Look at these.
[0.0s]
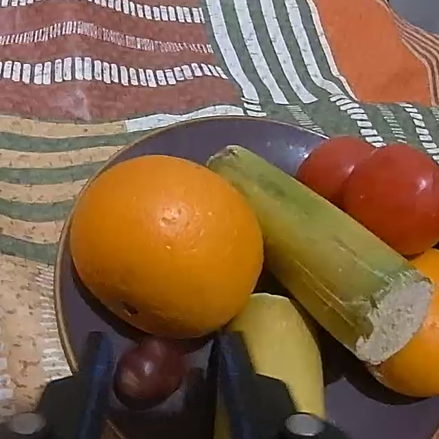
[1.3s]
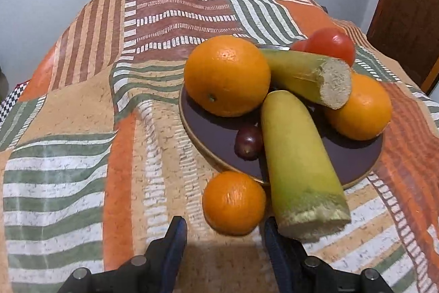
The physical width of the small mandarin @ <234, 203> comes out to 3.5 cm.
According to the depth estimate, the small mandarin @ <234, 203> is 10.2 cm from the camera.
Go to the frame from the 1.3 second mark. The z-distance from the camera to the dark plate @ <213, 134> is 15.0 cm.
